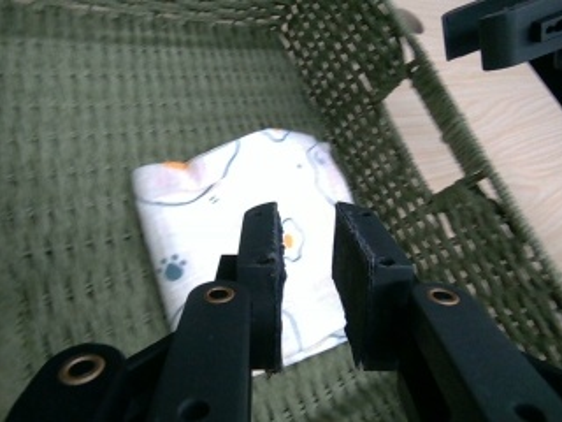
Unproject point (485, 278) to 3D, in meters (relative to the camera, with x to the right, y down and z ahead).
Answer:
(0.129, 0.043, 0.242)

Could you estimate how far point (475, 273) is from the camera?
0.247 meters

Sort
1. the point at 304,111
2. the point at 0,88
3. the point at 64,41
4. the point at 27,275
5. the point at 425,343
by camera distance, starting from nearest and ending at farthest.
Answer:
the point at 425,343 → the point at 27,275 → the point at 0,88 → the point at 64,41 → the point at 304,111

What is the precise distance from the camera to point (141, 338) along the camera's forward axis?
0.709 ft

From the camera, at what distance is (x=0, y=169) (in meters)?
0.220

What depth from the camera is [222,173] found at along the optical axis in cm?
26.1

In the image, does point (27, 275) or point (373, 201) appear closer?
point (27, 275)

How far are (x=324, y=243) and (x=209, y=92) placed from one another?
155 millimetres

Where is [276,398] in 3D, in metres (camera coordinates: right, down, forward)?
(-0.003, 0.116, 0.235)

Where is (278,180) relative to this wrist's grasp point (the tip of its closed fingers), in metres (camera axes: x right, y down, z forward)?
(-0.010, -0.030, 0.160)

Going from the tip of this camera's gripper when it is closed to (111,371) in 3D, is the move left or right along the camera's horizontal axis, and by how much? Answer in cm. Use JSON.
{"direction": "left", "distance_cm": 3.3}

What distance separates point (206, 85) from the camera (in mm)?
314

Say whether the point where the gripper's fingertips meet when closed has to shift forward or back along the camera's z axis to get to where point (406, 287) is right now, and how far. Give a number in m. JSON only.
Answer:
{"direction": "back", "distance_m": 0.037}

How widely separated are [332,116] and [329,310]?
0.548 feet

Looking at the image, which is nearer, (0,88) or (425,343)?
(425,343)

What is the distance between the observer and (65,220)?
0.224 m

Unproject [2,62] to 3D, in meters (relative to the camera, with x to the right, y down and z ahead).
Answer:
(-0.184, -0.098, 0.247)

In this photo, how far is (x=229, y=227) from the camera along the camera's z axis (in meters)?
0.252

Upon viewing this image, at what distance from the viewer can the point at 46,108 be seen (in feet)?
0.812

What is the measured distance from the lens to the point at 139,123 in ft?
0.895

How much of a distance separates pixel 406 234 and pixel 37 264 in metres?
0.243

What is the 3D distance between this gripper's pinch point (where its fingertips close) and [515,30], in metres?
0.135

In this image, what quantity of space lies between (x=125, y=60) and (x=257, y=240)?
0.262 metres

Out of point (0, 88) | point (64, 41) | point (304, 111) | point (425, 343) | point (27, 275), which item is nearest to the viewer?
point (425, 343)

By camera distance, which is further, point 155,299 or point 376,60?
point 376,60

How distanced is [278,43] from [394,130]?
163mm

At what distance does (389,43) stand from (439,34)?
1.127 ft
